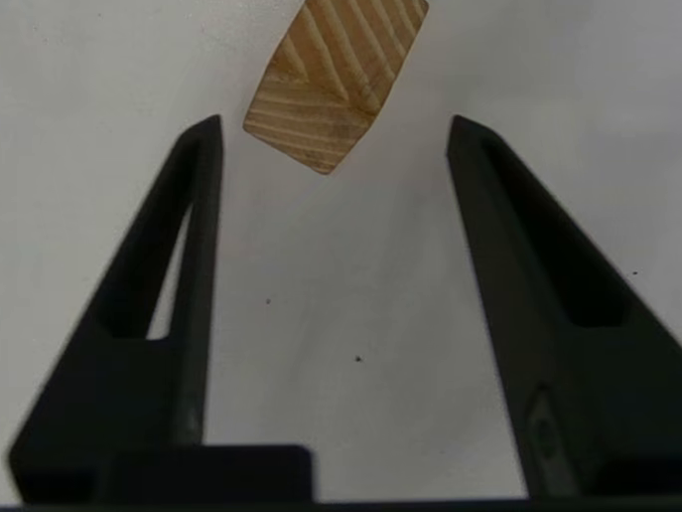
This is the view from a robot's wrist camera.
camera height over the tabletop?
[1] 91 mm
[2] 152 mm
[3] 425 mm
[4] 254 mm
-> 2
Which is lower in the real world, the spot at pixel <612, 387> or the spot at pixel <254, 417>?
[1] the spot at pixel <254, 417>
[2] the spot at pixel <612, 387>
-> 1
